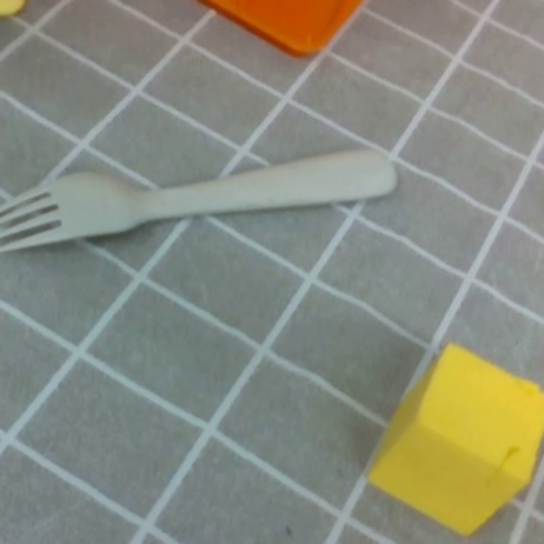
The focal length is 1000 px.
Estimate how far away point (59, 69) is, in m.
0.38
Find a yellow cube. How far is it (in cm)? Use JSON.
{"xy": [459, 439], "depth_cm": 28.4}
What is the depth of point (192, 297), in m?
0.34
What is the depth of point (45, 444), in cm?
29.6
